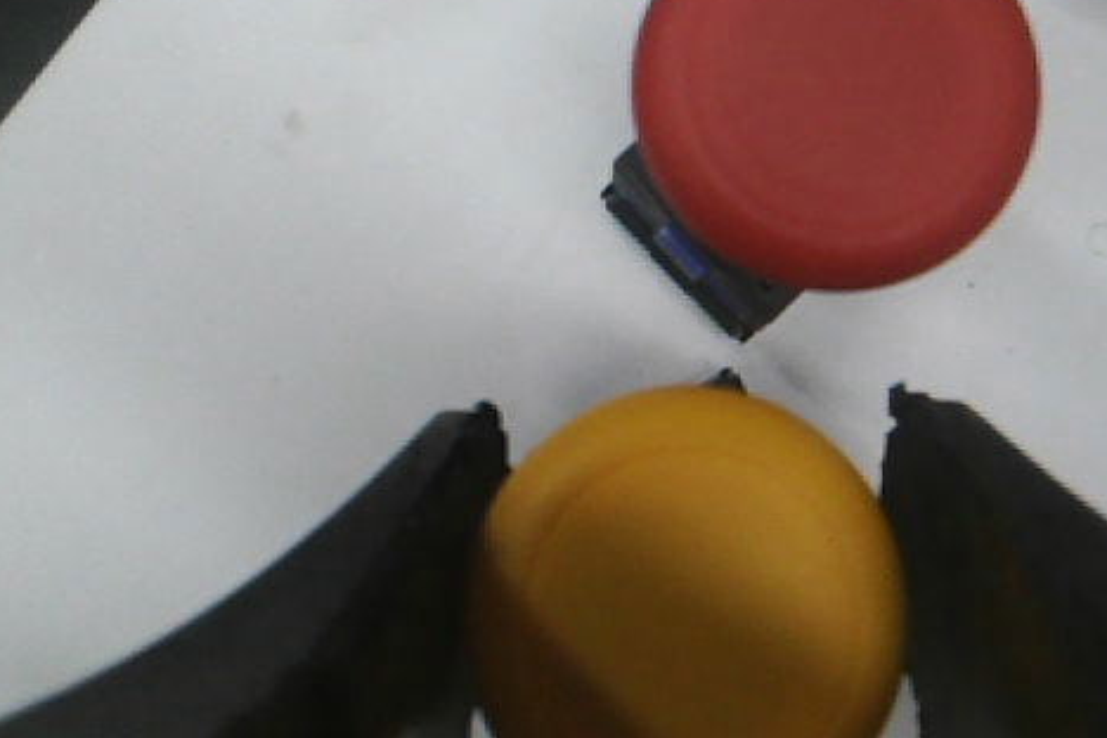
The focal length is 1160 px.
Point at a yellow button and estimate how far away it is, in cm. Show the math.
Position in the image: (687, 620)
Edges: (475, 657), (895, 551)
Size in pixels = √((895 − 475)² + (657 − 551)²) = 433 px
Real size ≈ 3.9 cm
Distance = focal length × real size ÷ size in pixels = 1160 × 3.9 ÷ 433 = 10.4 cm
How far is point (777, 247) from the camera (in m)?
0.111
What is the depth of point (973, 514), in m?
0.098
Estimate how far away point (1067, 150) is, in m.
0.190
